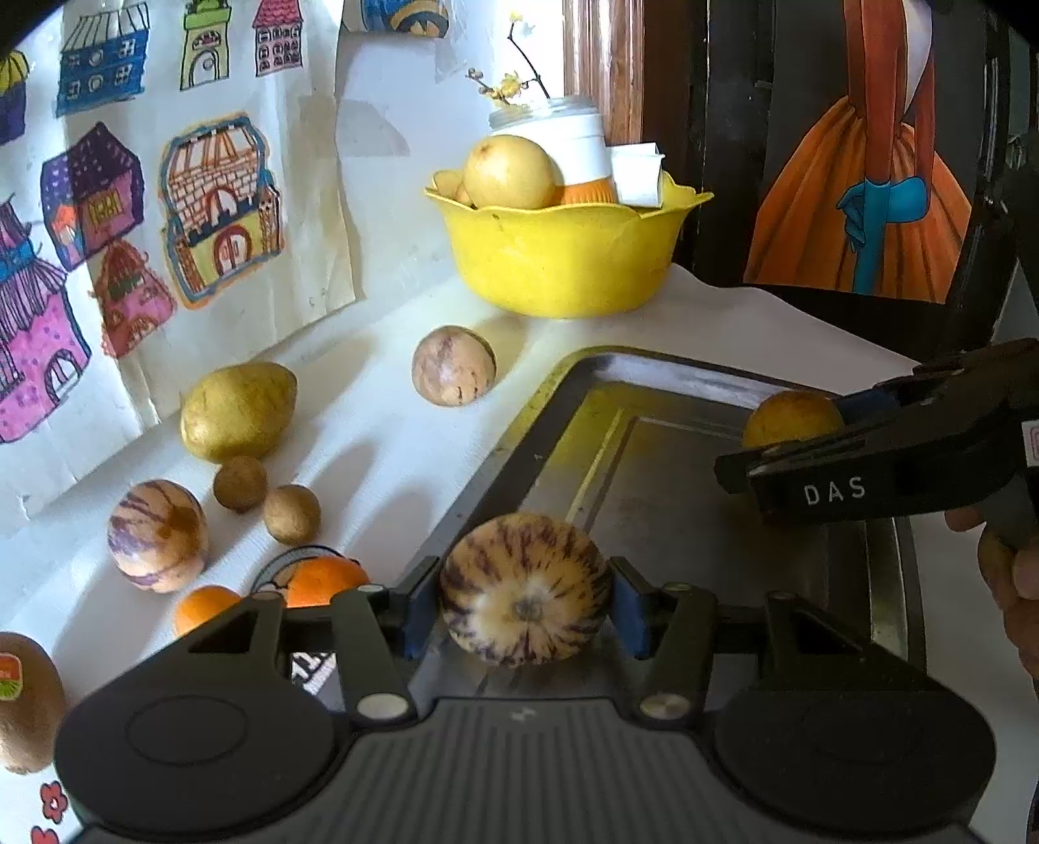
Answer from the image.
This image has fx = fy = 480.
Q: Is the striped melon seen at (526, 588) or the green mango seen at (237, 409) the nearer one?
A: The striped melon
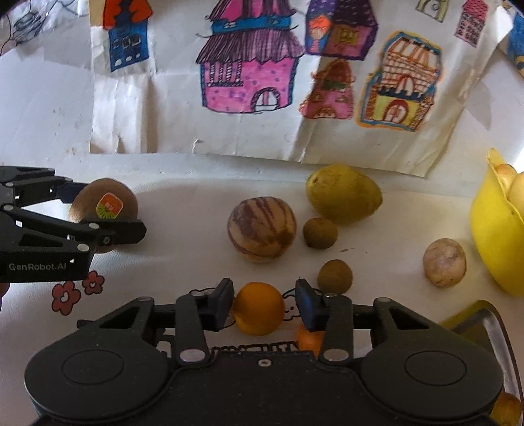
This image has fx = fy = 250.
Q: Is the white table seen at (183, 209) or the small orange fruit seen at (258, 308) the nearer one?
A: The small orange fruit
